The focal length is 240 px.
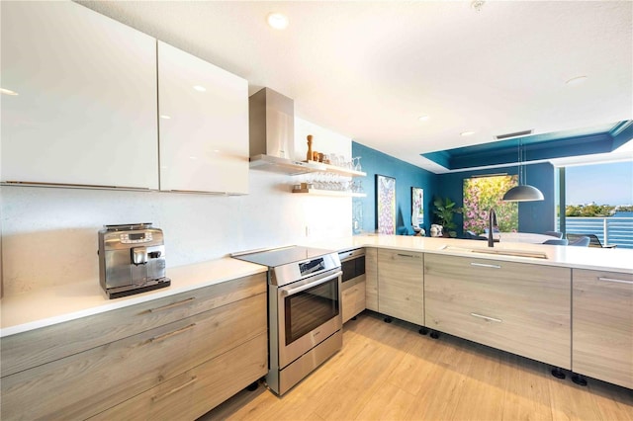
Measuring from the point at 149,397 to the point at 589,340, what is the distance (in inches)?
109

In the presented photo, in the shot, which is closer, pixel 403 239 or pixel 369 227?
pixel 403 239

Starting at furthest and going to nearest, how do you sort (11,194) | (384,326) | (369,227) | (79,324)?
(369,227) > (384,326) > (11,194) > (79,324)

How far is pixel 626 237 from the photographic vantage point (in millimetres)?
4750

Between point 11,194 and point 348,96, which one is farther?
point 348,96

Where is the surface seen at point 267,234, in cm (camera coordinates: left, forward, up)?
(50, 247, -25)

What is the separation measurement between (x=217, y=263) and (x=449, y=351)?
2206 millimetres

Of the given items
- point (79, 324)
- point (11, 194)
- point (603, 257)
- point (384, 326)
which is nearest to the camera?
point (79, 324)

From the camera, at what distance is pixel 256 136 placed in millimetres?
2145

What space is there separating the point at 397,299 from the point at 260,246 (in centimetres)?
156

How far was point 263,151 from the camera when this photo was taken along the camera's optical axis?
2086mm

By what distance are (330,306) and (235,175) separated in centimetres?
138

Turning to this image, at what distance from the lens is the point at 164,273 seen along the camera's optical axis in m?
1.35

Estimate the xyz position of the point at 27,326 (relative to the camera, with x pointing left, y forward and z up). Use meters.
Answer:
(1.09, 0.91, -0.44)

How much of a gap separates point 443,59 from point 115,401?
2761 millimetres

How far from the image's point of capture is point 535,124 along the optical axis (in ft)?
9.79

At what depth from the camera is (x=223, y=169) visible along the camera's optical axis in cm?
175

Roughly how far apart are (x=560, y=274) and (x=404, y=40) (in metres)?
1.98

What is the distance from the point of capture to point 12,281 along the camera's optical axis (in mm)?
1236

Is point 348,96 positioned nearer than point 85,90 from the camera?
No

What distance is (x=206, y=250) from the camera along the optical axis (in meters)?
1.99

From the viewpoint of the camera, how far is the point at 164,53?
1.44 m

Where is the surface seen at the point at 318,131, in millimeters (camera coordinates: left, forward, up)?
(-31, 3059, 998)
